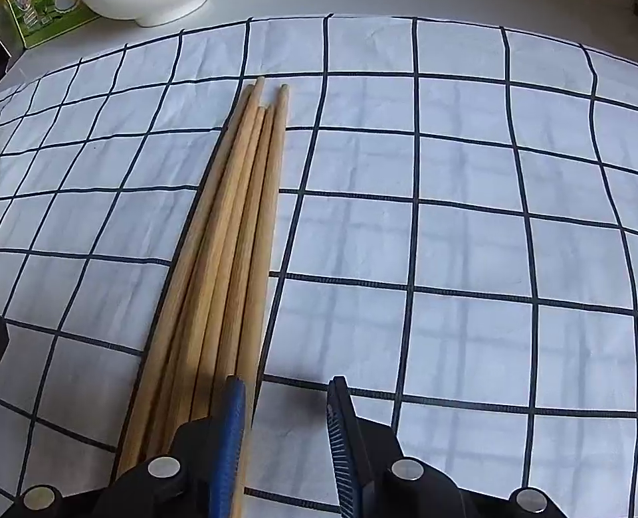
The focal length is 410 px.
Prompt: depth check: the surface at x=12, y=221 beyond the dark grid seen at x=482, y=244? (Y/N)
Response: Y

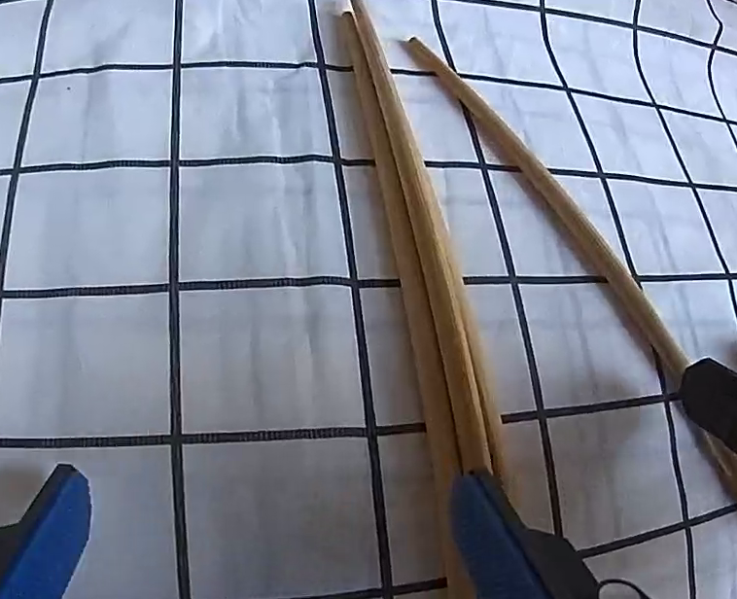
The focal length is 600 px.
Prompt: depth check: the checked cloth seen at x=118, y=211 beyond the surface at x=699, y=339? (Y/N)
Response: N

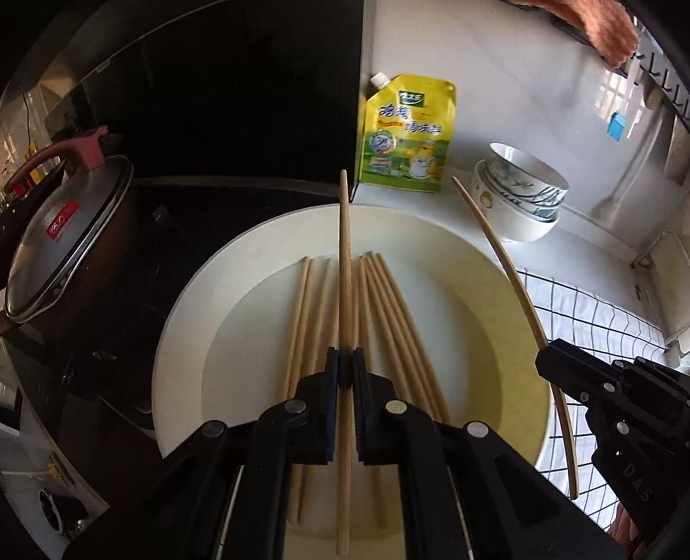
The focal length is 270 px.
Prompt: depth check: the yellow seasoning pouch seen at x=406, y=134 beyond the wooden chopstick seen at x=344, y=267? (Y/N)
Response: Y

